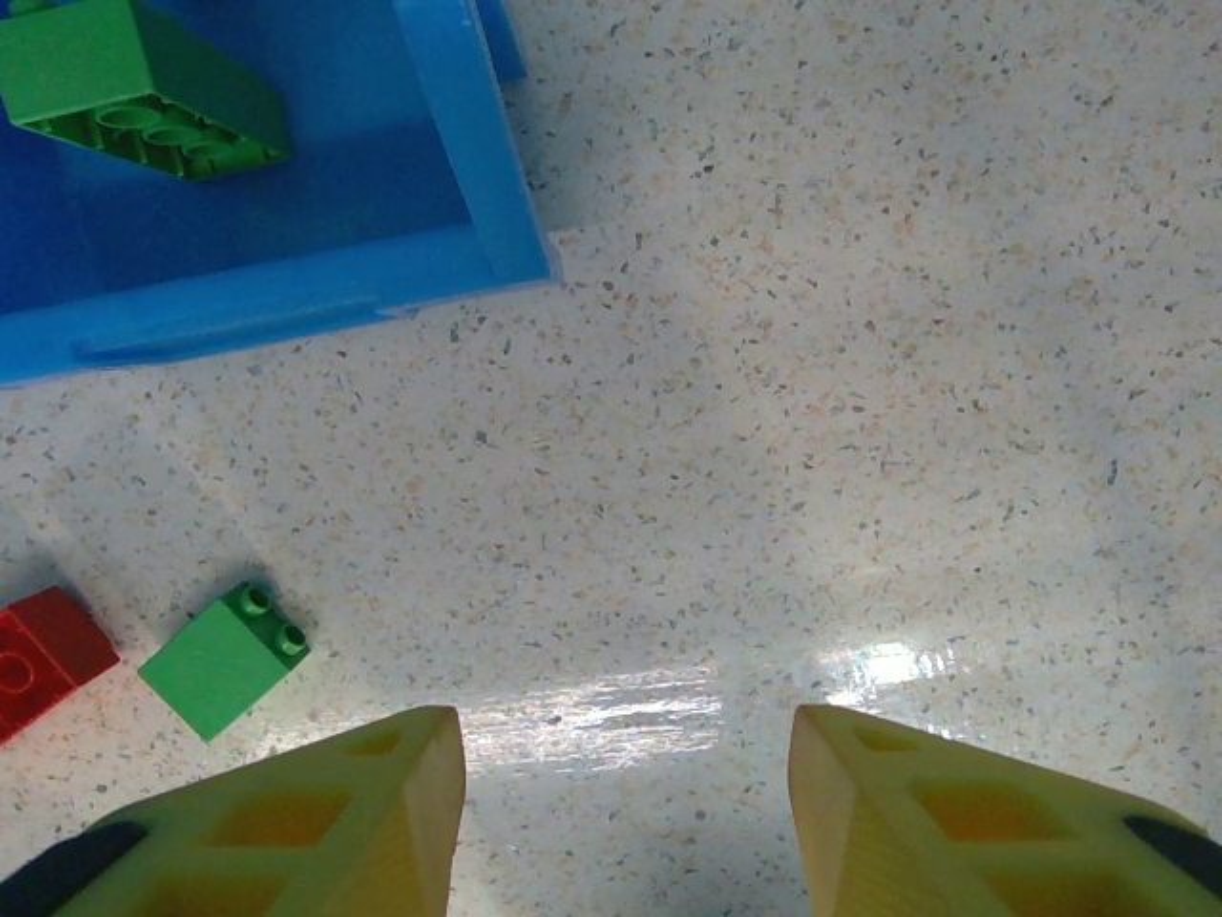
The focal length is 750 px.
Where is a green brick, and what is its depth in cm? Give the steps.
Position in the image: (239, 648)
Opposite edges: (172, 708), (277, 614)
Span in pixels = √((277 - 172)² + (708 - 614)²) = 141 px
Actual span ≈ 4.2 cm
Depth = focal length × actual span / span in pixels = 750 × 4.2 / 141 = 22.3 cm
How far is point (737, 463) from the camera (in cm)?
22.7
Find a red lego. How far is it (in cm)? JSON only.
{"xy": [52, 648], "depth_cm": 22.0}
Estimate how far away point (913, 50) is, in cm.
20.5
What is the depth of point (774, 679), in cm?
23.9
